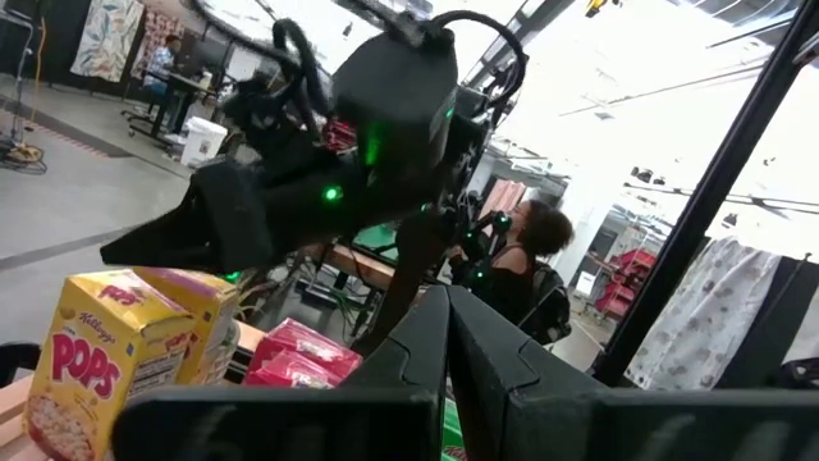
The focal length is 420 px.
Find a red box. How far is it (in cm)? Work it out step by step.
Location: (291, 337)
Edges: (257, 346), (349, 350)
Apparent size = √((349 - 257)² + (350 - 346)²) = 92 px
Actual size ≈ 7.2 cm
Depth = focal length × actual size / apparent size = 420 × 7.2 / 92 = 32.9 cm
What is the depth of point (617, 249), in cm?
455.0
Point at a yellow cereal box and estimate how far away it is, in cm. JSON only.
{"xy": [120, 327], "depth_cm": 25.8}
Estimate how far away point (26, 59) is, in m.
3.67
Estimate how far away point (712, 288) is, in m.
2.85
